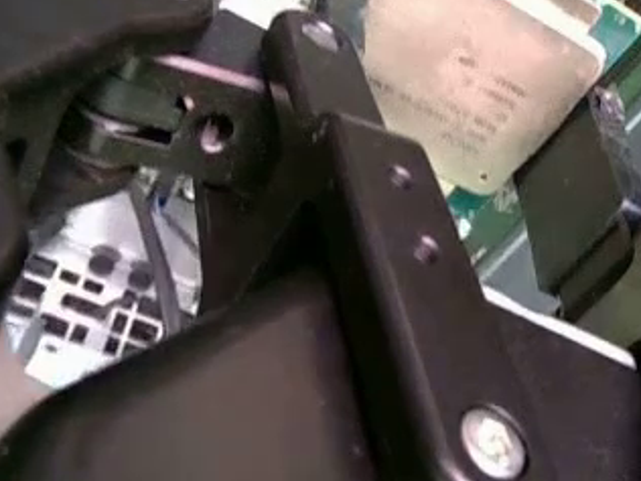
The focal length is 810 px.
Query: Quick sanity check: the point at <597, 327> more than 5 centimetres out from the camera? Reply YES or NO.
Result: YES.
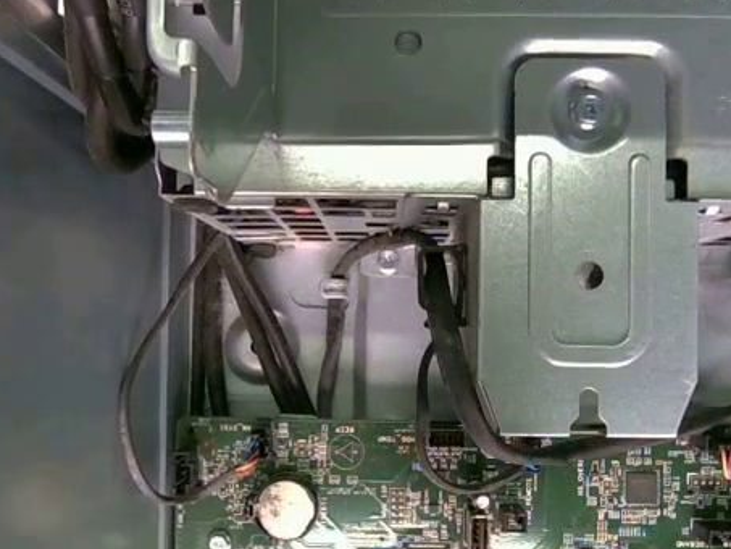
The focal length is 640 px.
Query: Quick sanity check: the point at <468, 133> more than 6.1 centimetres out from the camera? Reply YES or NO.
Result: YES.
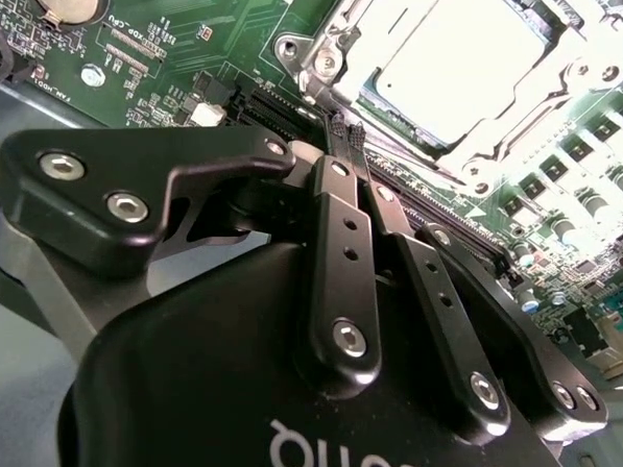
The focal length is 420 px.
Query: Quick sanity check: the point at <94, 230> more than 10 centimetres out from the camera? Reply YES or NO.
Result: NO.
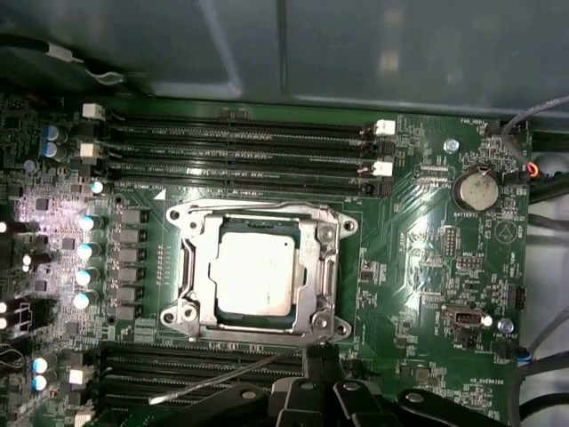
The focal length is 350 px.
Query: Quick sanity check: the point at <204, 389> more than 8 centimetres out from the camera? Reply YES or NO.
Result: YES.
